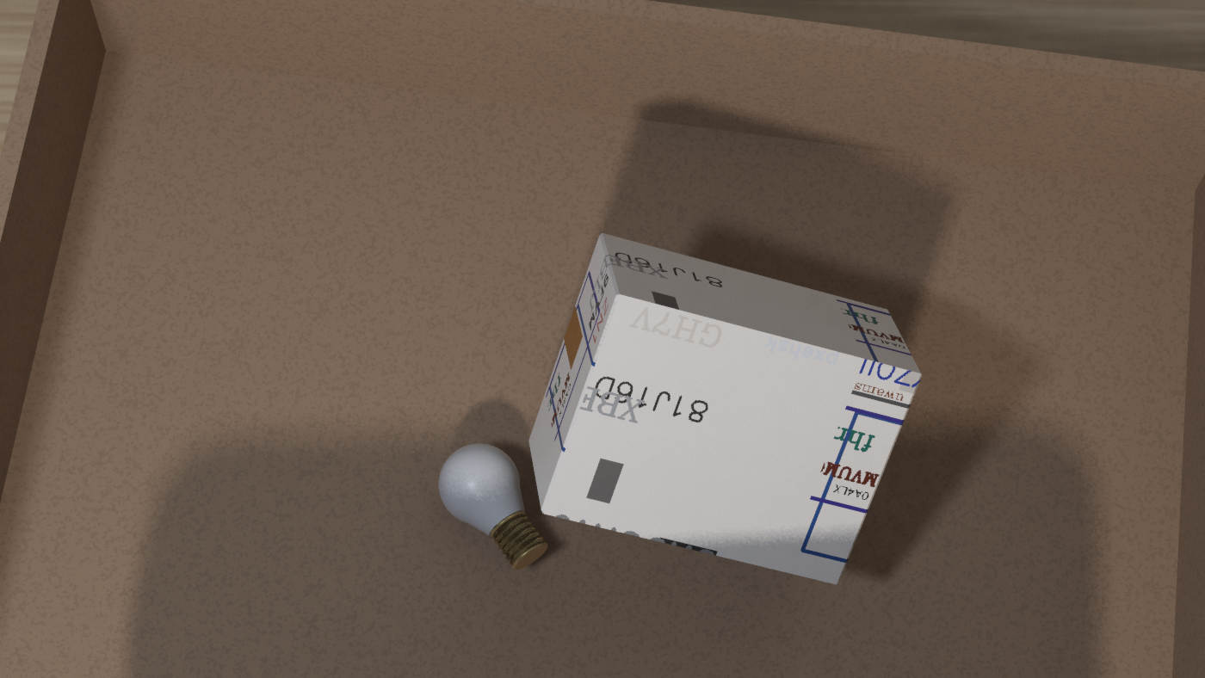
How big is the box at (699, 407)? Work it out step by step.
Real size ≈ 10.9 cm
Endpoints: (553, 368), (888, 458)
Apparent size = √((888 − 553)² + (458 − 368)²) = 347 px
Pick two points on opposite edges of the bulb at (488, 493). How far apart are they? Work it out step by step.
Real size ≈ 4.3 cm
Endpoints: (450, 455), (545, 550)
Apparent size = √((545 − 450)² + (550 − 455)²) = 134 px
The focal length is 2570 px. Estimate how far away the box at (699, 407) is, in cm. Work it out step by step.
Distance = focal length × real size ÷ apparent size = 2570 × 10.9 ÷ 347 = 80.7 cm
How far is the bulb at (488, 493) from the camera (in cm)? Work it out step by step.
Distance = focal length × real size ÷ apparent size = 2570 × 4.3 ÷ 134 = 82.5 cm
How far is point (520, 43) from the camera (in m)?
0.87
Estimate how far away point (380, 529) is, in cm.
84.7
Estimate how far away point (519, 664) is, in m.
0.83
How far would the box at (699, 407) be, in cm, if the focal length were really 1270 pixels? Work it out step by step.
Distance = focal length × real size ÷ apparent size = 1270 × 10.9 ÷ 347 = 39.9 cm
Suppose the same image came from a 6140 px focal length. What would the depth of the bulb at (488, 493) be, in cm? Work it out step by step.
Distance = focal length × real size ÷ apparent size = 6140 × 4.3 ÷ 134 = 197.0 cm
